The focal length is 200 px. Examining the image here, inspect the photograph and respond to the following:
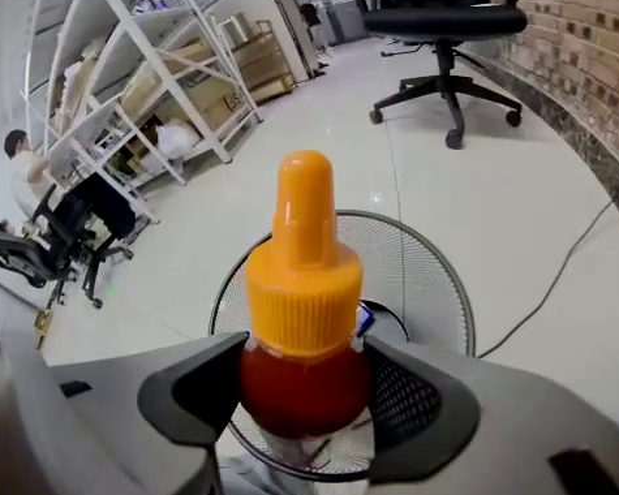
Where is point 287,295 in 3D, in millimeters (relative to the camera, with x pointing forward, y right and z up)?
(70, -8, -17)

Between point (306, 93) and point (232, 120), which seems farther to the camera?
point (306, 93)

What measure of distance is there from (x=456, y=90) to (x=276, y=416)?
106.9cm

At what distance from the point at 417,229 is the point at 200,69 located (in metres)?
1.416

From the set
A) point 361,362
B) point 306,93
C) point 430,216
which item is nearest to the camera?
point 361,362

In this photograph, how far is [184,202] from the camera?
1022 mm

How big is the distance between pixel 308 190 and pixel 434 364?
0.277 ft

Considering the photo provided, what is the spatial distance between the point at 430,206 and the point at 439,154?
254 mm

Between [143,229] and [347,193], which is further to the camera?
[143,229]

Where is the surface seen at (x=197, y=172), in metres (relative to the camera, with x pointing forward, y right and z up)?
(1.225, -0.796, 0.527)

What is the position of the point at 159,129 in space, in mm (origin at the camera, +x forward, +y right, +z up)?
(908, -919, 714)

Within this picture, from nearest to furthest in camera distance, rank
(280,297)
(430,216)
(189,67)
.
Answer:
(280,297) → (430,216) → (189,67)

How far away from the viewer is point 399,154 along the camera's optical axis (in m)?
0.630

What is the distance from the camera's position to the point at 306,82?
1.723m

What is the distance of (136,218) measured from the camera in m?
1.077

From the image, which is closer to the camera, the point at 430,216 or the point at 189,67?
the point at 430,216

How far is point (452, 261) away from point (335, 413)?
442mm

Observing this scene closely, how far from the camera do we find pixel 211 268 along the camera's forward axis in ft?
2.075

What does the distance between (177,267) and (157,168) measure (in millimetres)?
1016

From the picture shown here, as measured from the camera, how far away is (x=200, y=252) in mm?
706

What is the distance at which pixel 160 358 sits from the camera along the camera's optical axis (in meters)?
0.065

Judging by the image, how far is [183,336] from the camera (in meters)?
0.516

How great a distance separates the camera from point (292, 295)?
6.9 centimetres
